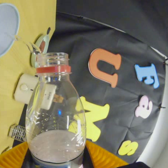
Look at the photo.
* **the spot at pixel x=122, y=81 camera depth (centimetres):** 104.4
* **the spot at pixel x=85, y=38 distance from lens (centimetres):** 95.6
* **farther from viewpoint the spot at pixel x=5, y=157 vs the spot at pixel x=129, y=104:** spot at pixel x=129, y=104
* **range the spot at pixel x=129, y=104 to the spot at pixel x=14, y=102 (centimetres):** 95.5
* **lens-to-spot at pixel x=89, y=100 distance (centimetres):** 89.8
* **the spot at pixel x=87, y=81 depth (centimetres):** 91.3
